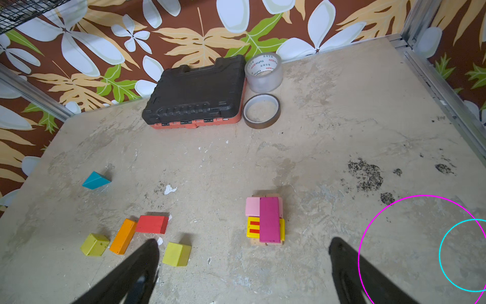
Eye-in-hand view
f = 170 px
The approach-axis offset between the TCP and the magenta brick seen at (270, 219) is 12.1 cm.
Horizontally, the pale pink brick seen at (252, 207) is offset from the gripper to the right.
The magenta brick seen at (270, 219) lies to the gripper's right.
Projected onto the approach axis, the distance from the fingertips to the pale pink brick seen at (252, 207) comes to 15.3 cm.
